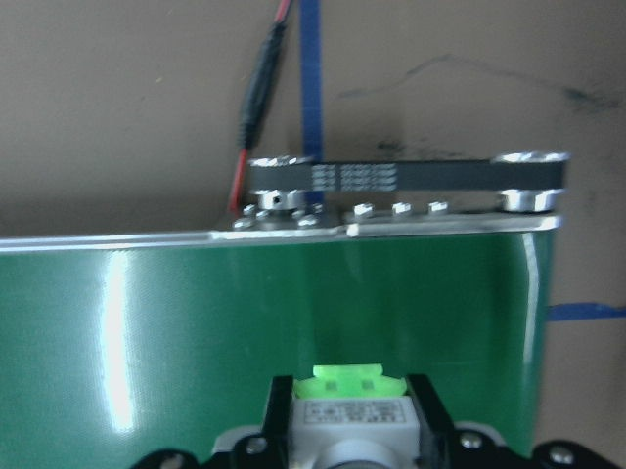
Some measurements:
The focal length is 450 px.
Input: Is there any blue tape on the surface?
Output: Yes, there is.
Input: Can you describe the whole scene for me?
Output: A glossy green conveyor-like surface with a metal edge sits on a brownish surface marked with blue strips. A black belt runs between two metal pulleys along its side, and a red wire with a black connector lies nearby. Part of a gripper with a bright green piece shows at the bottom.
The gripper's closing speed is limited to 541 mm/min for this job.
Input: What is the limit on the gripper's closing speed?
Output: 541 mm/min
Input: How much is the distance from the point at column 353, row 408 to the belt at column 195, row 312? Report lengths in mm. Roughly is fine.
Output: Straight line: 86 mm.
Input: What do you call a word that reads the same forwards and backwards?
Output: A palindrome
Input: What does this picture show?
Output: It shows a robot gripper above a shiny green conveyor-like surface with a black drive belt and pulleys along its edge.
